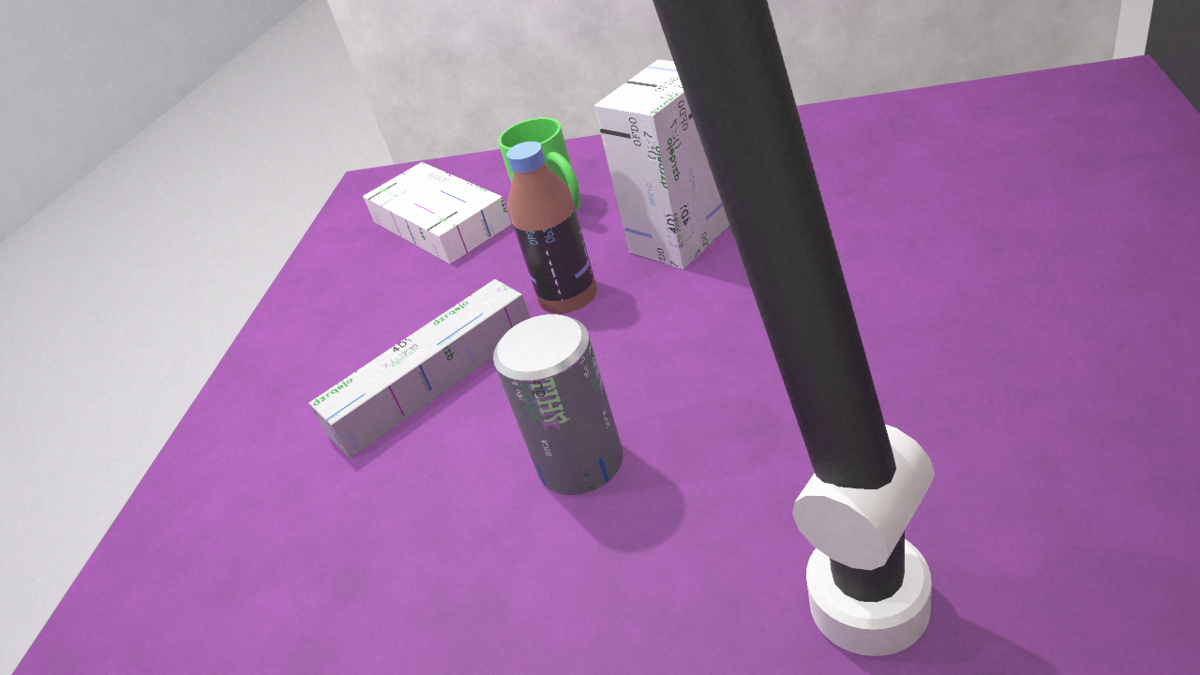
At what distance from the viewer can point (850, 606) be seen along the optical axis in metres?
0.49

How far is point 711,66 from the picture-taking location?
326 mm

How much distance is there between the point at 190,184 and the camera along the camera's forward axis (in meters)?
3.03

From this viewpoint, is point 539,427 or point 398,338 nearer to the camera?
point 539,427

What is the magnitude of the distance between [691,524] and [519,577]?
12.1 cm

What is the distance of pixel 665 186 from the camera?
770mm

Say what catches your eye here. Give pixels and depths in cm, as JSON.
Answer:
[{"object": "bottle", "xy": [548, 232], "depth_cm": 75.9}, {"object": "box", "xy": [418, 368], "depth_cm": 73.7}]

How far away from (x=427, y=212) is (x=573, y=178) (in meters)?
0.17

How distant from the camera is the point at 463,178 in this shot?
1.07m

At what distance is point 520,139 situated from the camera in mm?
944

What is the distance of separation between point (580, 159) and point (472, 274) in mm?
228

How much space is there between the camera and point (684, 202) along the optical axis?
795mm

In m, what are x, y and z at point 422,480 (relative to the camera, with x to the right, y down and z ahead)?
(-0.138, 0.111, 0.687)

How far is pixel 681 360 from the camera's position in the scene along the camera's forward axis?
72.9 cm

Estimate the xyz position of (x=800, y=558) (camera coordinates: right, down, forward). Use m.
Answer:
(0.127, 0.140, 0.559)

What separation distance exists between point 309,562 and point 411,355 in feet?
0.61

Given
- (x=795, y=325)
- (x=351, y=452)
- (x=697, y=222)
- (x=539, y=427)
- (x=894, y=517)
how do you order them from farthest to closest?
(x=697, y=222) → (x=351, y=452) → (x=539, y=427) → (x=894, y=517) → (x=795, y=325)

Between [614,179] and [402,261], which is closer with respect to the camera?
[614,179]
